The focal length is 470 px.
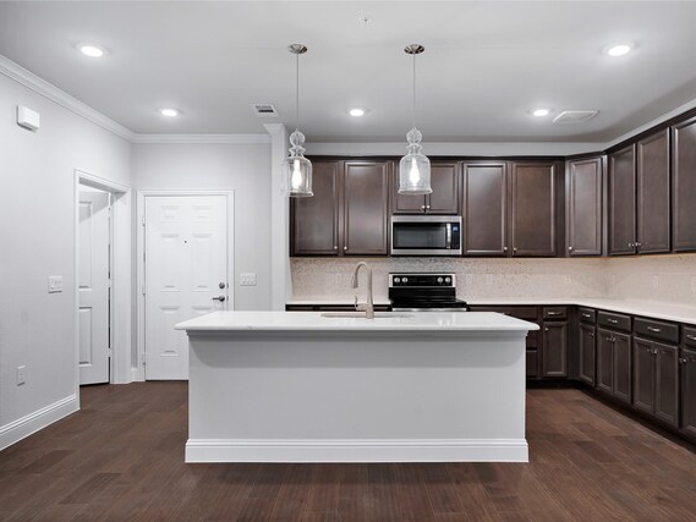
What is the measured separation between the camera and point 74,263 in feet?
13.3

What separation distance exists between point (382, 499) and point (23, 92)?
3663mm

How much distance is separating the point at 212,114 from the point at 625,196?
3.90 metres

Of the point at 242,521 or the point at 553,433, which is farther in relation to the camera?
the point at 553,433

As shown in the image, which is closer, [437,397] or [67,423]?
[437,397]

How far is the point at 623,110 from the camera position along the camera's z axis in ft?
13.4

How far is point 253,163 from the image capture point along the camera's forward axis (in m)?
5.03

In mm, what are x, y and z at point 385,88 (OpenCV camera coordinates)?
(295, -1329, 3640)

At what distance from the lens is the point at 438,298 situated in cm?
509

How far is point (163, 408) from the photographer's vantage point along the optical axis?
411 cm

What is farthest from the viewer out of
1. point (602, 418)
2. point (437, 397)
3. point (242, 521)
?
point (602, 418)

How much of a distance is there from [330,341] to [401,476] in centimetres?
88

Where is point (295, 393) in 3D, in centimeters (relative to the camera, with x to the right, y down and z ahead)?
(-32, 82, 295)

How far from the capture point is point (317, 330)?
113 inches

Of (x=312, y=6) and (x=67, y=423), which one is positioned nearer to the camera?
(x=312, y=6)

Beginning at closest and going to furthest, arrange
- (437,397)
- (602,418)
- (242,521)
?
1. (242,521)
2. (437,397)
3. (602,418)

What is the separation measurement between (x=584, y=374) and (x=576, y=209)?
1.69 meters

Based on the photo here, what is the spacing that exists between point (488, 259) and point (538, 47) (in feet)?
9.00

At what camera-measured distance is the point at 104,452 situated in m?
3.18

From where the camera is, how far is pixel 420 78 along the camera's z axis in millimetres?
3455

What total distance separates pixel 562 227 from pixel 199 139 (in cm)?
394

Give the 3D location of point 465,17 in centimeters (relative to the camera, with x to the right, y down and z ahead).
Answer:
(66, -135, 261)

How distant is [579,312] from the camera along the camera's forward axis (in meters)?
4.61
